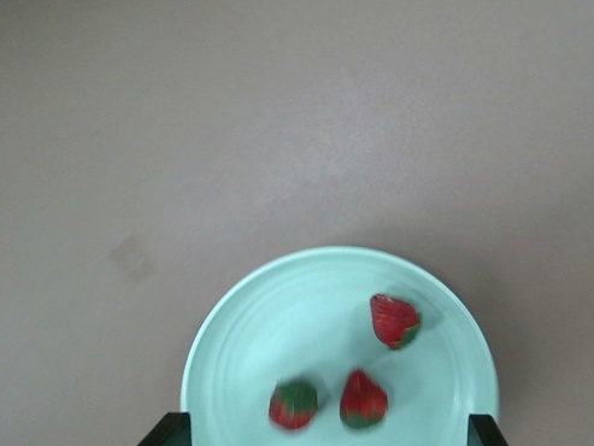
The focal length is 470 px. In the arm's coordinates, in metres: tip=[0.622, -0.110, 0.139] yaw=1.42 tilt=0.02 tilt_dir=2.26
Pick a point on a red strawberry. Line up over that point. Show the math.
Red strawberry: pixel (395, 317)
Spot straight below the gripper: (343, 324)
Error right in the image ≈ 0.034 m
Error up in the image ≈ 0.009 m
Image right, in the arm's axes = (cos(yaw), sin(yaw)) = (cos(1.42), sin(1.42)) = (0.150, 0.989)
Image up, in the arm's axes = (-sin(yaw), cos(yaw)) = (-0.989, 0.150)
Move = error right × image right + error up × image up = 0.034 × (0.150, 0.989) + 0.009 × (-0.989, 0.150) = (-0.004, 0.035) m
Goal = tip + move = (0.622, -0.110) + (-0.004, 0.035) = (0.618, -0.075) m
Distance to move = √((-0.004)² + 0.035²) = 0.035 m
Lined up before the move (within 0.02 m)? 0.035 ≥ 0.02, so no
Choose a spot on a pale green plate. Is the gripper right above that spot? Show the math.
Pale green plate: pixel (293, 320)
Spot straight below the gripper: (343, 324)
Error right in the image ≈ -0.033 m
Error up in the image ≈ 0.003 m
Image right, in the arm's axes = (cos(yaw), sin(yaw)) = (cos(1.42), sin(1.42)) = (0.150, 0.989)
Image up, in the arm's axes = (-sin(yaw), cos(yaw)) = (-0.989, 0.150)
Move = error right × image right + error up × image up = -0.033 × (0.150, 0.989) + 0.003 × (-0.989, 0.150) = (-0.008, -0.032) m
Goal = tip + move = (0.622, -0.110) + (-0.008, -0.032) = (0.614, -0.142) m
Distance to move = √((-0.008)² + (-0.032)²) = 0.033 m
Lined up (within 0.02 m)? 0.033 ≥ 0.02, so no
